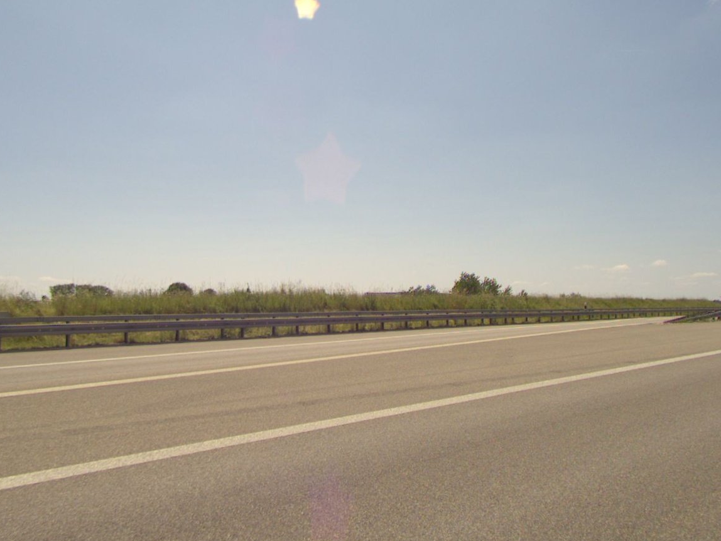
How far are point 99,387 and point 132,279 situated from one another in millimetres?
16019

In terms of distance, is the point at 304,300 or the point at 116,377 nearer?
the point at 116,377

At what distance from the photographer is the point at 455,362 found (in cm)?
1335

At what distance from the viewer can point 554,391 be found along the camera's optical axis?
9621 millimetres

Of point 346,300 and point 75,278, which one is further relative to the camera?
point 346,300

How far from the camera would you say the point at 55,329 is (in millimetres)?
17040

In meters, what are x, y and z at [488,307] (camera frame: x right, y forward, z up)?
(7.44, 38.26, -2.14)

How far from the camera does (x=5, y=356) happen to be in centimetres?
1401

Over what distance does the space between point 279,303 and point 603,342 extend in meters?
14.1

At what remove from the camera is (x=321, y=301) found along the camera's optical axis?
102 ft

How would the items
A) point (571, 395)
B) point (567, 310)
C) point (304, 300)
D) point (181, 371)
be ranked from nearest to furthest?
point (571, 395)
point (181, 371)
point (304, 300)
point (567, 310)

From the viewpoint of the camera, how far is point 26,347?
53.9ft

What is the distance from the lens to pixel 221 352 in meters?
14.9

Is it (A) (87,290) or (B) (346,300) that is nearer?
(A) (87,290)

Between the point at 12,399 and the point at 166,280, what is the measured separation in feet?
57.2

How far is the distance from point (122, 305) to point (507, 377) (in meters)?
15.8

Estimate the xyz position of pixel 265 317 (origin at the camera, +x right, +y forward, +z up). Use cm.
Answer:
(-366, 2365, -175)

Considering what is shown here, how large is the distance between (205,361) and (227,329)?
12.4 metres

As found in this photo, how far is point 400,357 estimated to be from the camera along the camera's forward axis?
14.0 meters

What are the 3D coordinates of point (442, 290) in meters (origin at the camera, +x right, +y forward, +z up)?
(5.19, 41.22, -1.28)

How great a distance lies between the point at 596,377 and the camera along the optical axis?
448 inches

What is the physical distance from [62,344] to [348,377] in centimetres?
1115

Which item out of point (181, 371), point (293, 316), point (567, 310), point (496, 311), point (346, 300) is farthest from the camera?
point (567, 310)
